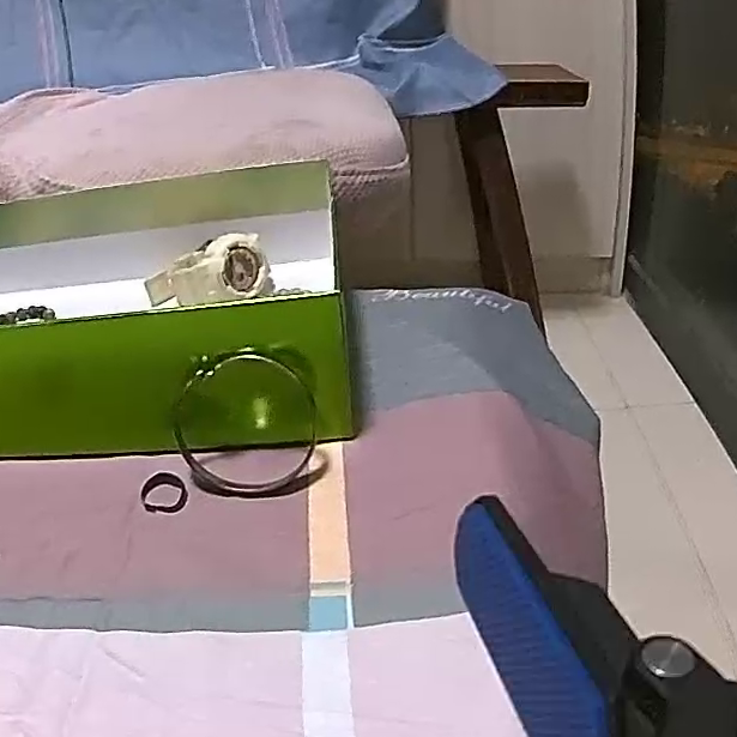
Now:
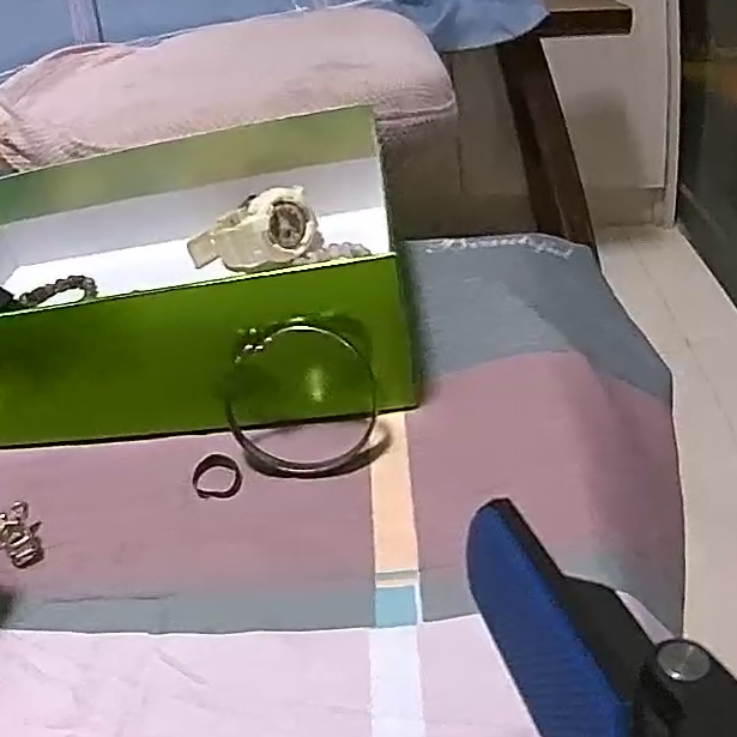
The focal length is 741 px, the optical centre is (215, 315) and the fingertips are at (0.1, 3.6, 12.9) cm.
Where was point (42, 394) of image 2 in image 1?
[1, 410]
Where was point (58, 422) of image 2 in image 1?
[15, 437]
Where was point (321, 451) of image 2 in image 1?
[262, 473]
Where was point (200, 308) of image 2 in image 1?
[156, 334]
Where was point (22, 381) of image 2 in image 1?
out of view
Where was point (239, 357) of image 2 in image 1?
[189, 382]
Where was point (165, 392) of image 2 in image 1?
[118, 414]
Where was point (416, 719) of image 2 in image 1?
[344, 714]
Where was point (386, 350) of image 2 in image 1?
[328, 383]
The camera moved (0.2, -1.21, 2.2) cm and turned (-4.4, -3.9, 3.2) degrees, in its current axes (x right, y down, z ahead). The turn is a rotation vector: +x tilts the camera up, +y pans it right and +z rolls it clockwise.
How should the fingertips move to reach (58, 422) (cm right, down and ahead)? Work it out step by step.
In image 1: (15, 437)
Lens distortion: too large to triangulate
Depth by eye ~ 33.0 cm
Right of the camera ~ -7.2 cm
Down from the camera ~ 4.9 cm
From the fingertips = (right, down, depth) - fingertips = (-7.2, 4.9, 33.0) - (0.1, 3.6, 12.9) = (-7.3, 1.3, 20.1) cm
Between the fingers? no
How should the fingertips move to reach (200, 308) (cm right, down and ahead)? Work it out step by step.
In image 1: (156, 334)
Lens distortion: small
Without the rotation = (156, 334) rotated by (4.4, 3.9, -3.2) degrees = (206, 279)
Shift in y = 279 - 308 = -29 px
Pixels from centre = 279 - 315 = -36 px
Depth = (focal length * move down - pixels from centre * move ahead) / shift = (741 * (-1.21) - (-36) * 2.2) / (-29) = (-896.61 - (-79.2)) / (-29) = -817.41 / (-29) = 28.2 cm
Right of the camera = (x - centre x) * depth / focal length = (200 - 215) * 28.2 / 741 = -0.6 cm
Down from the camera = (y - centre y) * depth / focal length = (308 - 315) * 28.2 / 741 = -0.3 cm
From the fingertips = (right, down, depth) - fingertips = (-0.6, -0.3, 28.2) - (0.1, 3.6, 12.9) = (-0.7, -3.9, 15.3) cm
Between the fingers? no
